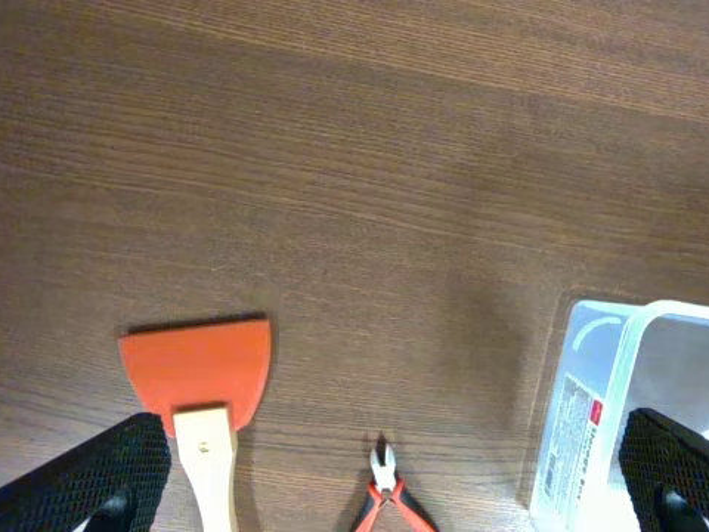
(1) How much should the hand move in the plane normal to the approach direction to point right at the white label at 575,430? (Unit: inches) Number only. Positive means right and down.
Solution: [4.1, 5.4]
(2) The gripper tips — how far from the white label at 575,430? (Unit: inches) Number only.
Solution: 8.7
